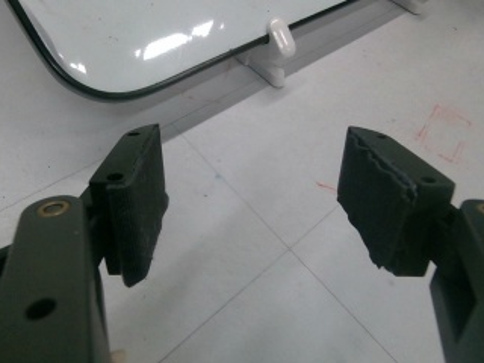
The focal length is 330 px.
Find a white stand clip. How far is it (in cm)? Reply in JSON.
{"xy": [265, 58], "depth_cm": 19.8}
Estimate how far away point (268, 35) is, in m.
0.18
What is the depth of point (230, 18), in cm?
17.3
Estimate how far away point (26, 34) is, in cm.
12.9
